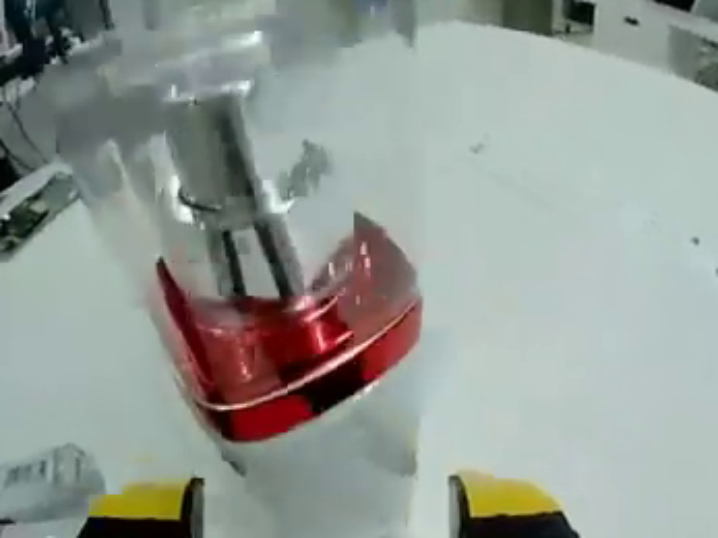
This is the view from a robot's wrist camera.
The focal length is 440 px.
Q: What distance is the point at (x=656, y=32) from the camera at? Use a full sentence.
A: Along the camera's viewing axis, the point at (x=656, y=32) is 139 cm out.
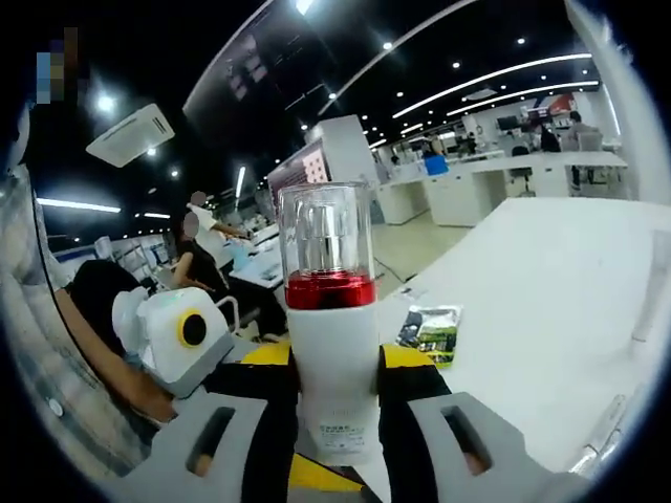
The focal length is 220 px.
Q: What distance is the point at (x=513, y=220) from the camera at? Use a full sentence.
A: Along the camera's viewing axis, the point at (x=513, y=220) is 61 cm out.
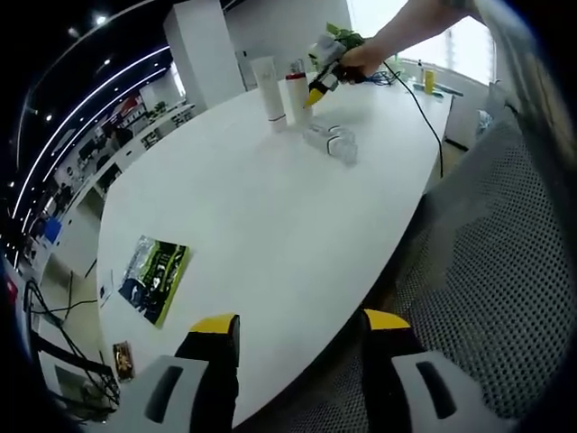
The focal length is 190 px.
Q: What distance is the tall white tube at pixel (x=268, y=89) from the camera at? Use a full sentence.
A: Along the camera's viewing axis, the tall white tube at pixel (x=268, y=89) is 32 cm out.
